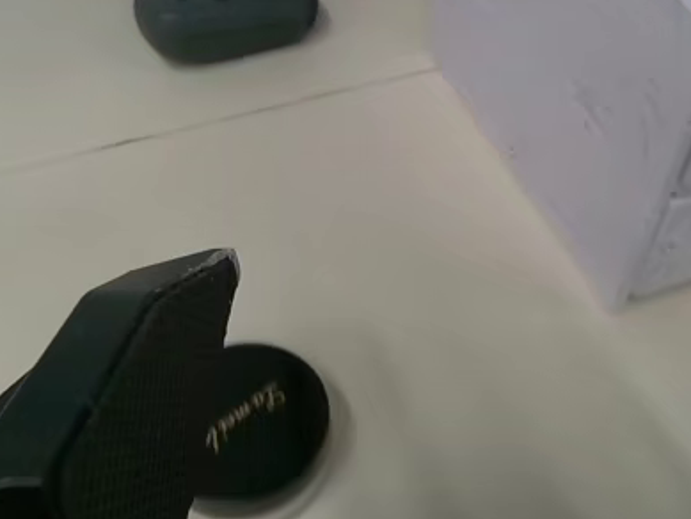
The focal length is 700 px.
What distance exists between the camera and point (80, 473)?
62mm

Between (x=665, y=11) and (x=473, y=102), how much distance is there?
15.0 cm

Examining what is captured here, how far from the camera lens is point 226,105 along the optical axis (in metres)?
0.354

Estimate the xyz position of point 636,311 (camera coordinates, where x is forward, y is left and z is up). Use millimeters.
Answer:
(269, -116, -21)

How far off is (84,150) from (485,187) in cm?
18.6

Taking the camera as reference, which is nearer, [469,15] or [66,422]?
[66,422]

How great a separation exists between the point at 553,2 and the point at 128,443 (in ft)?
0.740

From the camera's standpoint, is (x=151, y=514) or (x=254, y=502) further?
(x=254, y=502)

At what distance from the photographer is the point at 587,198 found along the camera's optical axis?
0.843 ft

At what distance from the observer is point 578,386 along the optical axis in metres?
0.251

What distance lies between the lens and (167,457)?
78 mm

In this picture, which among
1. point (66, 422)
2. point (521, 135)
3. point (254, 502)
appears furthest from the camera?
point (521, 135)

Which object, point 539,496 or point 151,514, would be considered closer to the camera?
point 151,514

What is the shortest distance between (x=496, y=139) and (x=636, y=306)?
0.101 metres

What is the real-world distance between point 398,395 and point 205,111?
0.591 feet

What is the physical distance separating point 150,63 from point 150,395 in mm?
336

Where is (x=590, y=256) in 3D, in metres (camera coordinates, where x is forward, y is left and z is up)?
(0.267, -0.096, 0.001)

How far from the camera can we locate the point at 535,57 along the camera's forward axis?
0.263 metres

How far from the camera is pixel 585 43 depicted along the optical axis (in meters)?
0.229

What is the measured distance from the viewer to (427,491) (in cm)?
23.0

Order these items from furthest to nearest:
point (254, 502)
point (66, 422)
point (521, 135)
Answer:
point (521, 135), point (254, 502), point (66, 422)

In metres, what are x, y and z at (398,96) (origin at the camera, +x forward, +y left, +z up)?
(0.358, -0.028, 0.084)

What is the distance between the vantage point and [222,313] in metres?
0.098
